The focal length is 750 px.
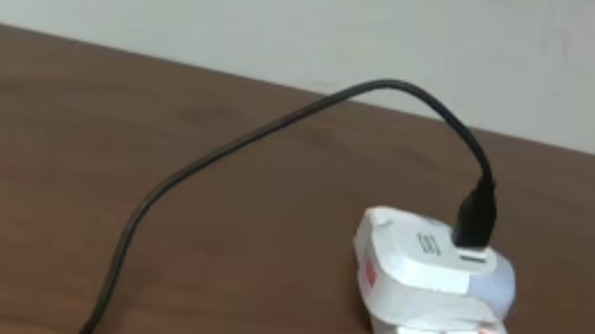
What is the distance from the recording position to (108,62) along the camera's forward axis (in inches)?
23.09

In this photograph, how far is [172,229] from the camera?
417 millimetres

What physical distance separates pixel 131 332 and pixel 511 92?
43.1 centimetres

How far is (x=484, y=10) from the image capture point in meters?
0.614

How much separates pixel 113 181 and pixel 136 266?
0.263ft

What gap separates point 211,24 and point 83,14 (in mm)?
105

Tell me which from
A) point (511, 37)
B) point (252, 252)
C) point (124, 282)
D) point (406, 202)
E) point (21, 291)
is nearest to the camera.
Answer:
point (21, 291)

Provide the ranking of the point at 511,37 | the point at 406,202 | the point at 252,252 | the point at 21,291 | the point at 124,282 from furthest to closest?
the point at 511,37 → the point at 406,202 → the point at 252,252 → the point at 124,282 → the point at 21,291

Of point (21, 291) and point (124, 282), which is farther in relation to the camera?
point (124, 282)

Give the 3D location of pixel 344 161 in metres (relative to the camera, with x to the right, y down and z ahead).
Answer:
(0.032, -0.004, 0.546)

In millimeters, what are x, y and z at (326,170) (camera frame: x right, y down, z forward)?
(19, 3, 524)

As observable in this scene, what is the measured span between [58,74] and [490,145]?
1.179 ft

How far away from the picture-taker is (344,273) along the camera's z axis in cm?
42.4

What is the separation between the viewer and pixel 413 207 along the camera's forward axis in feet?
1.678

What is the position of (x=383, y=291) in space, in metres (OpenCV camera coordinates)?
(0.039, 0.059, 0.356)

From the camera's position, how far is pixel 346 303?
0.402m

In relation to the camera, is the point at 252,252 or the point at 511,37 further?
the point at 511,37

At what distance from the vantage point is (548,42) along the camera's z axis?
0.632 metres

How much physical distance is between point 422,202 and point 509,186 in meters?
0.096

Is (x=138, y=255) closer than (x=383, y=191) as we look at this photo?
Yes

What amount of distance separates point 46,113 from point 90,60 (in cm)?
9.9

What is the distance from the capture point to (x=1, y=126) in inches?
18.06

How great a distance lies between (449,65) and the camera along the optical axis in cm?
63.7
